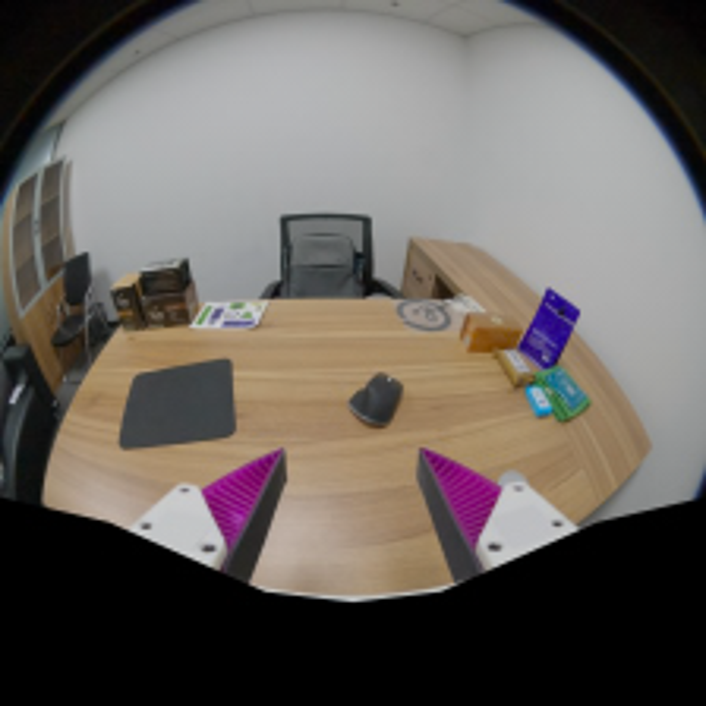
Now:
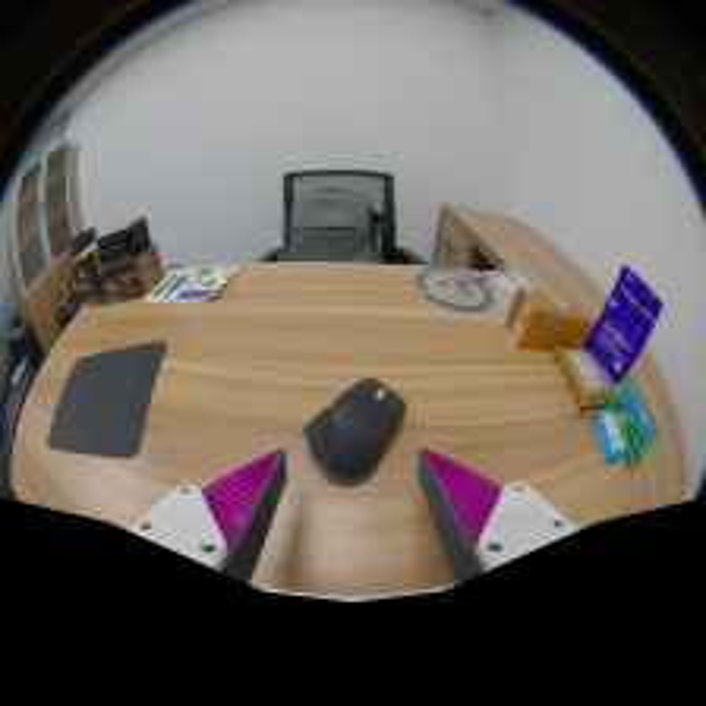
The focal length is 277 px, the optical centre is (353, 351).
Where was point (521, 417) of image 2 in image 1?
[471, 391]
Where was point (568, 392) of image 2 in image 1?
[504, 376]
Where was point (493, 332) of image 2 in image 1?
[451, 343]
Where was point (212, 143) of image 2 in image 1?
[205, 177]
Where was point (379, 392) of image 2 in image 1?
[388, 378]
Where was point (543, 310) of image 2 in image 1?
[484, 326]
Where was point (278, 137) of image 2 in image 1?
[266, 175]
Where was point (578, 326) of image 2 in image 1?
[511, 334]
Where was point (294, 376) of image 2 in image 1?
[334, 375]
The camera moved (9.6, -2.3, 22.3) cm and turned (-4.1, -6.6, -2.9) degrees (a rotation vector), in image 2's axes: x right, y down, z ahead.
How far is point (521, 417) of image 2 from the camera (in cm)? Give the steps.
Same point in image 1: (471, 391)
Lens distortion: too large to triangulate
Estimated depth ~ 29.1 cm
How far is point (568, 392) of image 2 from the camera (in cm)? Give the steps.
Same point in image 1: (504, 376)
Lens distortion: too large to triangulate
Estimated depth ~ 31.8 cm
